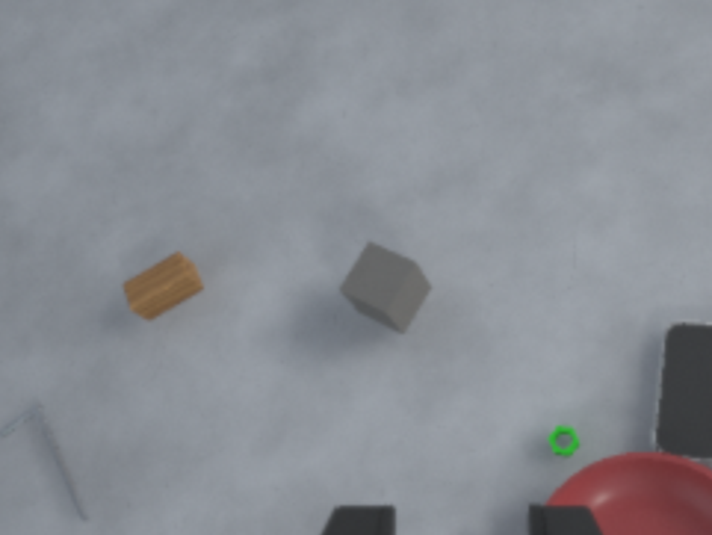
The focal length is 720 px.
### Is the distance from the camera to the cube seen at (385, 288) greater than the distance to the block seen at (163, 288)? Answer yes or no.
No

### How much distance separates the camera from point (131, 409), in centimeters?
About 42.3 centimeters

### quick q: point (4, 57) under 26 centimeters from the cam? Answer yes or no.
No

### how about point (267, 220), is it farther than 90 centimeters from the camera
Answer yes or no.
No

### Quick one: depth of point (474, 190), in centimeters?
About 40.8 centimeters

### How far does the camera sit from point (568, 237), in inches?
About 14.8 inches

